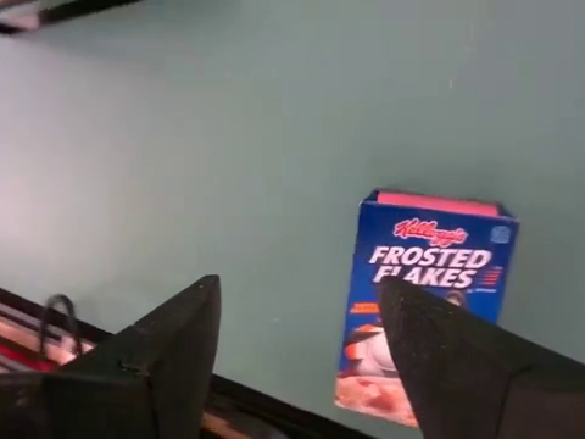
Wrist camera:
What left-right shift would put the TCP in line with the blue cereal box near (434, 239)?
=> 68 millimeters to the right, approximately.
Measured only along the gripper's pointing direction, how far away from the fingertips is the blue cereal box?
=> Something like 74 millimeters.
